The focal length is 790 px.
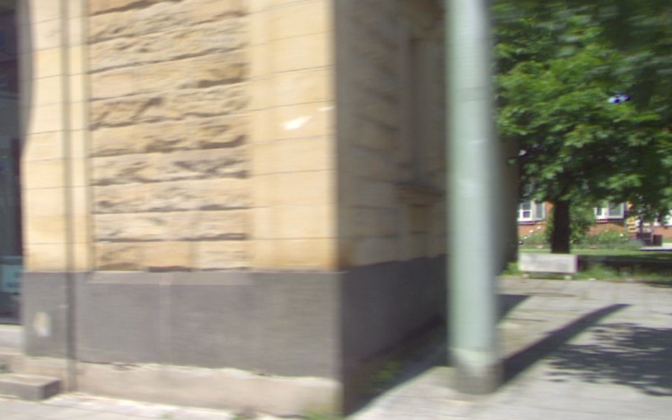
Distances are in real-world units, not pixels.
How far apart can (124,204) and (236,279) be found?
1.20 metres

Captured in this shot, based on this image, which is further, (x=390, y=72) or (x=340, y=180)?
(x=390, y=72)

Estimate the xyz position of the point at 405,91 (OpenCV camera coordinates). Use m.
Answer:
(0.61, -1.06, 7.76)

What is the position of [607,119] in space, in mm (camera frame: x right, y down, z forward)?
(5533, -1794, 18357)

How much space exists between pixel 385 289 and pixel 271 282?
1.43 metres

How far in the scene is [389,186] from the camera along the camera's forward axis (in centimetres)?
733

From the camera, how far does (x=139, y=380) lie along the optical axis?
629 cm

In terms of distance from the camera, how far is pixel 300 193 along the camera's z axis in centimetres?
586

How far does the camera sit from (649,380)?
7.05 m

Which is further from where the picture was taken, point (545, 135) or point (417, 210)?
point (545, 135)

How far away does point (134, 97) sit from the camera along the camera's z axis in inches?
253

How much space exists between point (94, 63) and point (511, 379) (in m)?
4.38

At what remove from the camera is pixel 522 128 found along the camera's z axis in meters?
19.4

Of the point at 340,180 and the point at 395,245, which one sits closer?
the point at 340,180

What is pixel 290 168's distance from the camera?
19.3ft

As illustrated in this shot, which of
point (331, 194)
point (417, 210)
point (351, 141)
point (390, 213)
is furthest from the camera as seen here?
point (417, 210)

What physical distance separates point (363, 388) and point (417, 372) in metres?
1.20

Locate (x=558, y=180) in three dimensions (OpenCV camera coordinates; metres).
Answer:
(4.87, -0.62, 19.44)

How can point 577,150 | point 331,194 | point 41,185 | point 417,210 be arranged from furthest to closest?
point 577,150
point 417,210
point 41,185
point 331,194

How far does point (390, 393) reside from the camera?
6524mm

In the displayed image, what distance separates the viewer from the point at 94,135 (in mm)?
6576

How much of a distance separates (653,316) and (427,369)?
446 cm

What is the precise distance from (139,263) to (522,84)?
14314mm
